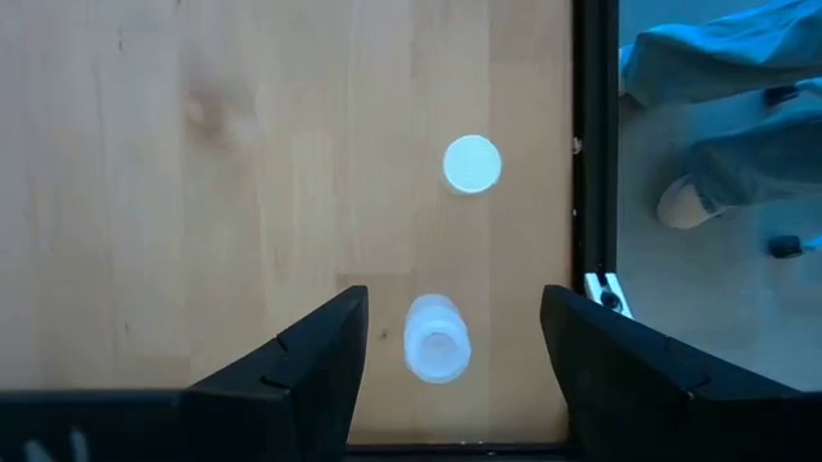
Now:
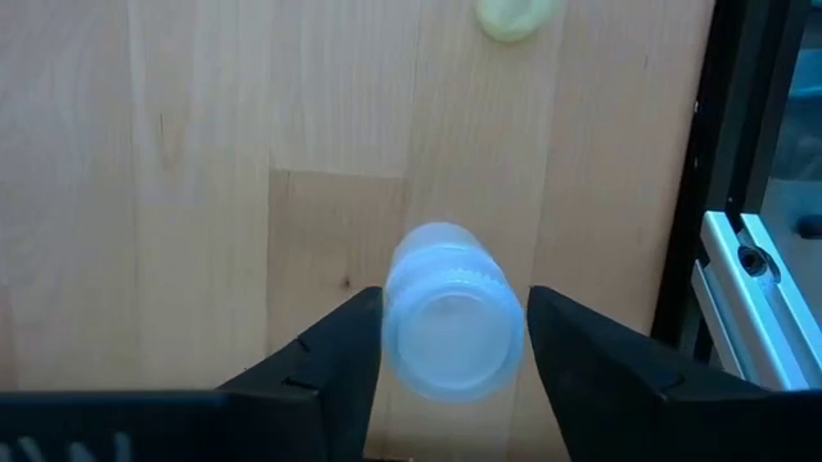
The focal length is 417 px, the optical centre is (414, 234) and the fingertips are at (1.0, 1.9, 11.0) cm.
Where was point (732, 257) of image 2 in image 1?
[598, 298]
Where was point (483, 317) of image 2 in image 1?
[452, 345]
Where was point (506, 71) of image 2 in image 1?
[462, 211]
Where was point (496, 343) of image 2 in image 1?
[458, 357]
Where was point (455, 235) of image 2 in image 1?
[439, 301]
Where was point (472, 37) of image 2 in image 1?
[441, 196]
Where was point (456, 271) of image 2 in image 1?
[438, 324]
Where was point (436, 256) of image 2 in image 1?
[428, 312]
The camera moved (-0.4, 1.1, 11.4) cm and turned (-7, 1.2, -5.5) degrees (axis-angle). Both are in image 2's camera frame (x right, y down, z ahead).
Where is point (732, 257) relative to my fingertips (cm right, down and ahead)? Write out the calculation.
Same point in image 1: (598, 298)
Lens distortion: small
Without the rotation = (598, 298) rotated by (7, -1.2, 5.5) degrees = (581, 263)
Shift in x = 581 - 732 = -151 px
Pixels from centre = 581 - 414 = 167 px
Depth = (focal length * move right - pixels from centre * move ahead) / shift = (417 * (-0.4) - 167 * 11.4) / (-151) = (-166.8 - 1903.8) / (-151) = -2070.6 / (-151) = 13.7 cm
Right of the camera: about 10.6 cm
Down from the camera: about 0.8 cm
From the fingertips = (right, down, depth) - fingertips = (10.6, 0.8, 13.7) - (1.0, 1.9, 11.0) = (9.6, -1.1, 2.7) cm
Between the fingers? no
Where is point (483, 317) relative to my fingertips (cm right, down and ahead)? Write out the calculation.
Same point in image 1: (452, 345)
Lens distortion: small
Without the rotation = (452, 345) rotated by (7, -1.2, 5.5) degrees = (434, 294)
Shift in x = 434 - 483 = -49 px
Pixels from centre = 434 - 414 = 20 px
Depth = (focal length * move right - pixels from centre * move ahead) / shift = (417 * (-0.4) - 20 * 11.4) / (-49) = (-166.8 - 228) / (-49) = -394.8 / (-49) = 8.1 cm
Right of the camera = (x - centre x) * depth / focal length = (483 - 414) * 8.1 / 417 = 1.3 cm
Down from the camera = (y - centre y) * depth / focal length = (317 - 234) * 8.1 / 417 = 1.6 cm
From the fingertips = (right, down, depth) - fingertips = (1.3, 1.6, 8.1) - (1.0, 1.9, 11.0) = (0.3, -0.3, -2.9) cm
Between the fingers? maybe
